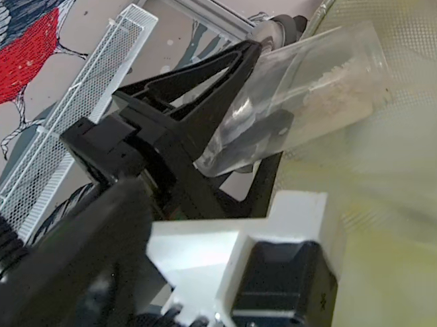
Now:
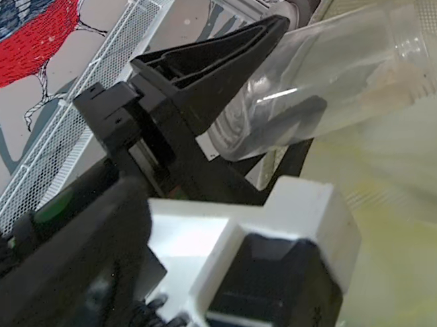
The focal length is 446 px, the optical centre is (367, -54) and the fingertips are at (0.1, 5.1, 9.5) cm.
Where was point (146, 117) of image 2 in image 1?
[149, 148]
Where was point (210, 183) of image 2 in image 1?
[205, 201]
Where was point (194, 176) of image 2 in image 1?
[191, 197]
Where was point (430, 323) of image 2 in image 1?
out of view
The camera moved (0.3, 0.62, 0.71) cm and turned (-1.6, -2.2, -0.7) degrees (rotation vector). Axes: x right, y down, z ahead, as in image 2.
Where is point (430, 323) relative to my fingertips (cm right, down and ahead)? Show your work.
Match in image 1: out of view, so can't triangulate
Depth by eye ≈ 16.1 cm
Right of the camera ≈ 2.3 cm
Down from the camera ≈ 12.7 cm
Offset = (right, down, depth) − fingertips = (2.3, 12.7, 16.1) − (0.1, 5.1, 9.5) = (2.2, 7.6, 6.6) cm
Between the fingers? no
